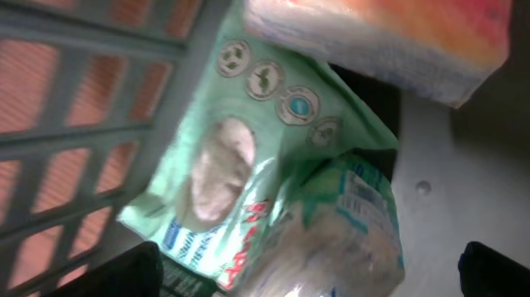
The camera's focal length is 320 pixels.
For the fingers to point right at the pale green packet at pixel 310,120, the wrist-cam view says move up.
I need to move sideways to line up with the pale green packet at pixel 310,120, and the move is 2 millimeters right.
The pale green packet at pixel 310,120 lies ahead of the gripper tips, along the gripper axis, by 27 millimeters.
